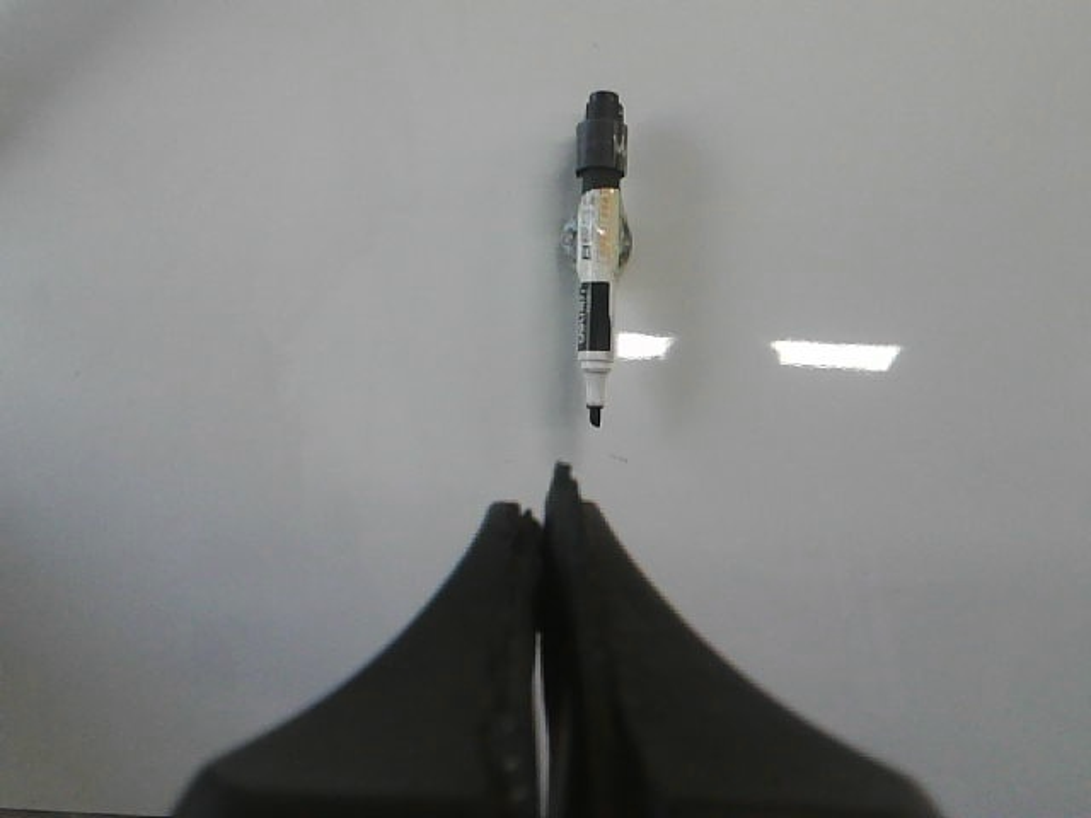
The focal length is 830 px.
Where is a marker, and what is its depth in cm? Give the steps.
Pixel: (600, 135)
Endpoints: (601, 91), (601, 421)
Apparent size = 421 - 91 = 330 px
Actual size ≈ 13.9 cm
Distance from the camera = focal length · actual size / apparent size = 830 · 13.9 / 330 = 35.0 cm
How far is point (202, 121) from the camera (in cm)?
37.2
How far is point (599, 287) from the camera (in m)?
0.341
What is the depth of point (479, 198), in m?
0.370
